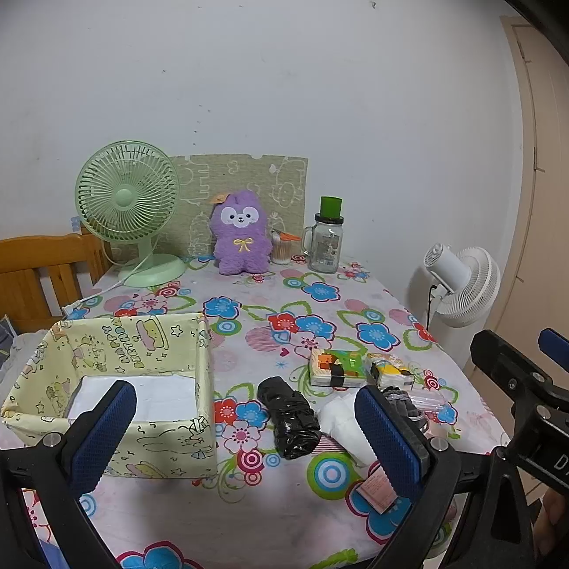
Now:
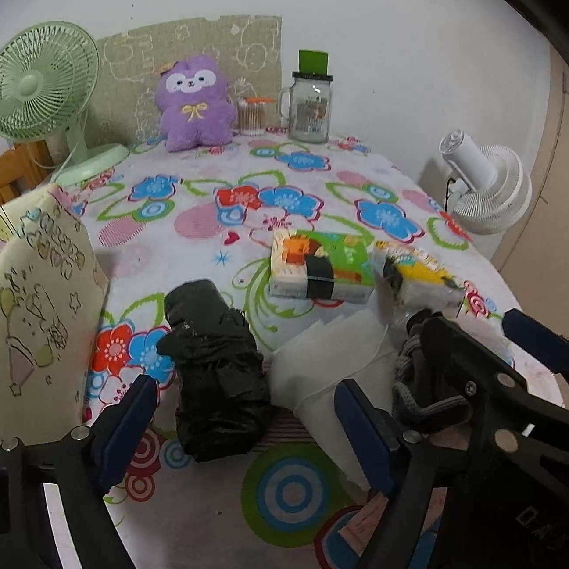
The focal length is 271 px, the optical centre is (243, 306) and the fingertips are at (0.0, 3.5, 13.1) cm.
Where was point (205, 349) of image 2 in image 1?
[290, 407]
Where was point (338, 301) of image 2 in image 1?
[346, 387]
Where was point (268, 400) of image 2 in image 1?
[319, 428]
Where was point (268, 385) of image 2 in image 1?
[318, 423]
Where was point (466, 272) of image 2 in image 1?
[426, 364]
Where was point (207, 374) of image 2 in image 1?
[293, 417]
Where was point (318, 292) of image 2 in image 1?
[336, 383]
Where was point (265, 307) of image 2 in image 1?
[308, 391]
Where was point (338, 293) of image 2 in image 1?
[346, 383]
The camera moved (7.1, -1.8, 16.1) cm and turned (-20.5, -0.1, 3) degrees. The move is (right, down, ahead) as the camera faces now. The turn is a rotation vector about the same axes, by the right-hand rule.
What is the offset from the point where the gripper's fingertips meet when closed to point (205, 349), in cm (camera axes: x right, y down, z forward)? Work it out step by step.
In image 1: (290, 407)
Lens distortion: small
Without the rotation = (290, 407) rotated by (20.5, 0.1, -3) degrees = (290, 303)
Shift in x = 290 - 205 = 85 px
Pixels from centre = 290 - 243 = 47 px
Depth = (focal length * move right - pixels from centre * move ahead) / shift = (271 * 7.1 - 47 * 16.1) / 85 = (1924.1 - 756.7) / 85 = 1167.4 / 85 = 13.7 cm
Right of the camera = (x - centre x) * depth / focal length = (205 - 243) * 13.7 / 271 = -1.9 cm
Down from the camera = (y - centre y) * depth / focal length = (349 - 306) * 13.7 / 271 = 2.2 cm
From the fingertips = (right, down, depth) - fingertips = (-1.9, 2.2, 13.7) - (0.0, 3.5, 13.1) = (-1.9, -1.3, 0.6) cm
Would closing now pinch that exact spot? maybe
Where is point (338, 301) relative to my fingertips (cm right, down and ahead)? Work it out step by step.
In image 1: (346, 387)
Lens distortion: too large to triangulate
Depth: about 18.6 cm
Right of the camera: about 6.8 cm
Down from the camera: about -0.4 cm
From the fingertips = (right, down, depth) - fingertips = (6.8, -0.4, 18.6) - (0.0, 3.5, 13.1) = (6.8, -3.9, 5.5) cm
Would closing now pinch that exact spot? no
